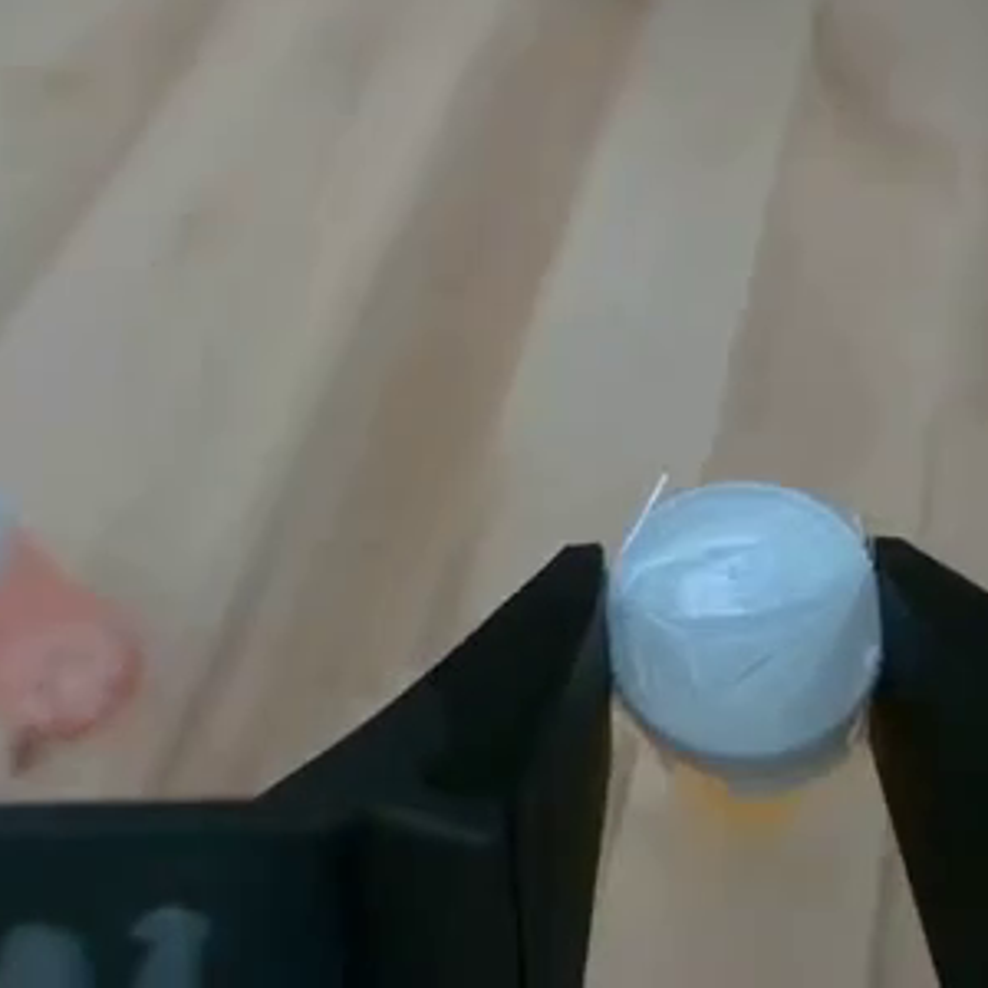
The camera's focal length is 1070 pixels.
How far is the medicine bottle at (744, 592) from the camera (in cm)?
10.6
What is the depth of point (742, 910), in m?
0.172
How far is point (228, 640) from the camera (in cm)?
19.4
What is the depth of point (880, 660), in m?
0.094
